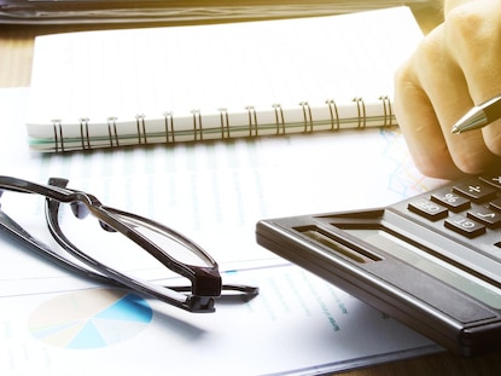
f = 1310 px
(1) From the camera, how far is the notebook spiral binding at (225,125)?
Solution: 63.8 centimeters.
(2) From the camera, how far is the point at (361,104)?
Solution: 65.3 centimeters.
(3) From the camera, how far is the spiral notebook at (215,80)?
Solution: 67.5 centimeters.
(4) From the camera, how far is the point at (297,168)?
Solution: 61.4 centimeters.
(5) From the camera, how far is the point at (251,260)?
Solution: 53.9 centimeters.
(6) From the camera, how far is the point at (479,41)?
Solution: 59.2 centimeters.
